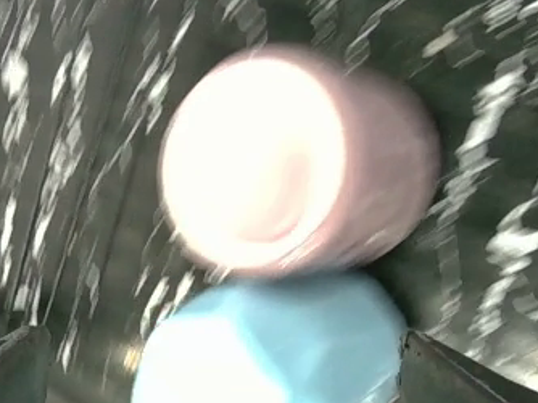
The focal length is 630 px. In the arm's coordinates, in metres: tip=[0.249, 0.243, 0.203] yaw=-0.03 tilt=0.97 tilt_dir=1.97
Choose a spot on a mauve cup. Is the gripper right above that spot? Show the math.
Mauve cup: at (302, 163)
Spot straight below the gripper: (422, 294)
Error right in the image ≈ -0.014 m
Error up in the image ≈ 0.052 m
Image right, in the arm's axes = (cos(yaw), sin(yaw)) = (cos(-0.03), sin(-0.03)) = (1.000, -0.030)
Image up, in the arm's axes = (-sin(yaw), cos(yaw)) = (0.030, 1.000)
Move = error right · image right + error up · image up = -0.014 · (1.000, -0.030) + 0.052 · (0.030, 1.000) = (-0.012, 0.052) m
New position = tip + move = (0.249, 0.243) + (-0.012, 0.052) = (0.237, 0.295) m
Distance to move = √((-0.012)² + 0.052²) = 0.053 m
Lined up (within 0.02 m)? 0.053 ≥ 0.02, so no
